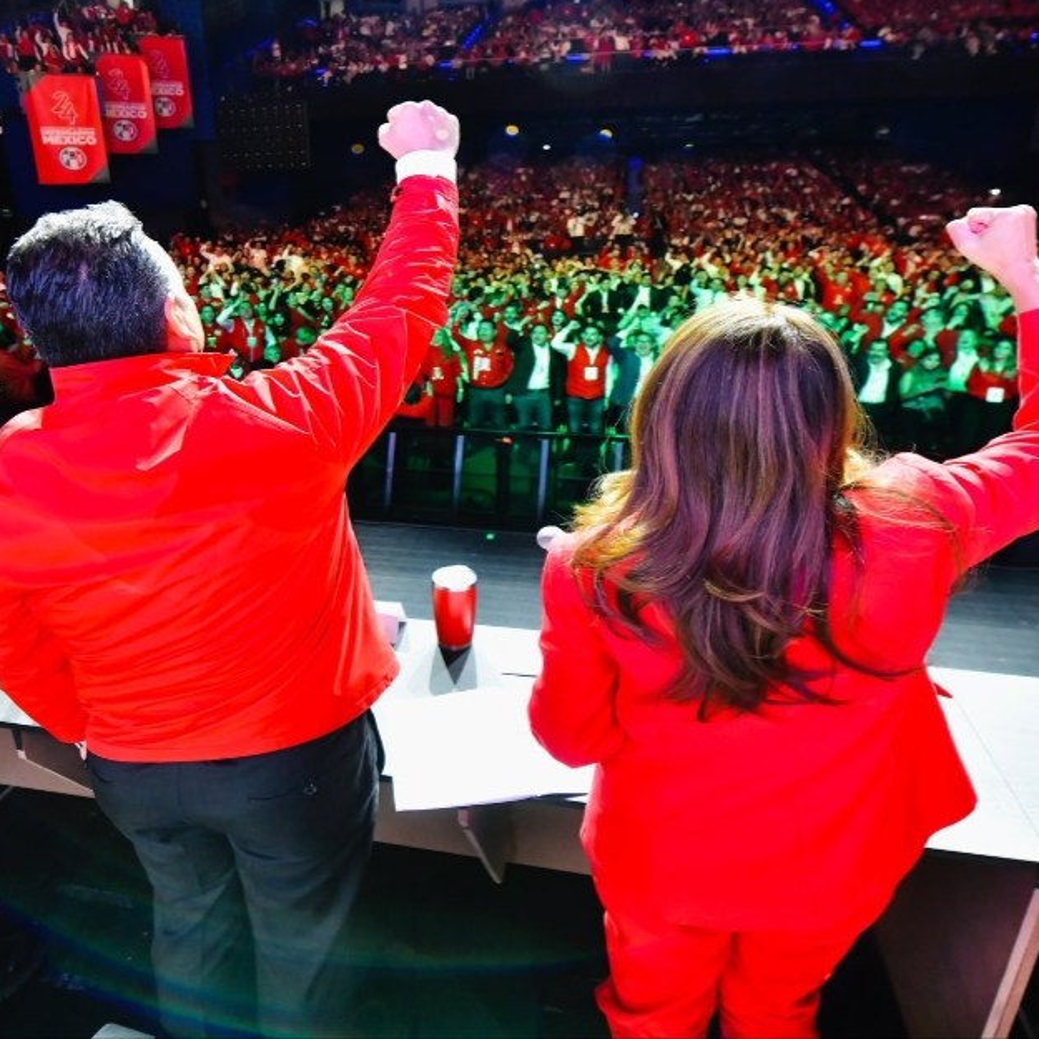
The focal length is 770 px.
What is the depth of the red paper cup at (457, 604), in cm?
198.3
